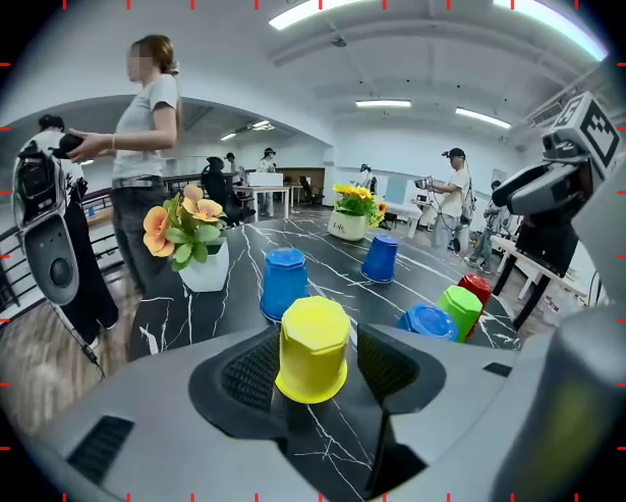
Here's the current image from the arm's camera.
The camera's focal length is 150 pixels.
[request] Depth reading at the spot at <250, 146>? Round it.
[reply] about 5.2m
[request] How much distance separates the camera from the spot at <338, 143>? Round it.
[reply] about 4.5m
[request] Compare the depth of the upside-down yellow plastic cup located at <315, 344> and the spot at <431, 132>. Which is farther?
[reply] the spot at <431, 132>
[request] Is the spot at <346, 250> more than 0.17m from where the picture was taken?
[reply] yes
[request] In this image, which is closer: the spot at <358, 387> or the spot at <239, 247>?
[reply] the spot at <358, 387>
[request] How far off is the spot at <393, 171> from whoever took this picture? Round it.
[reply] about 4.0m
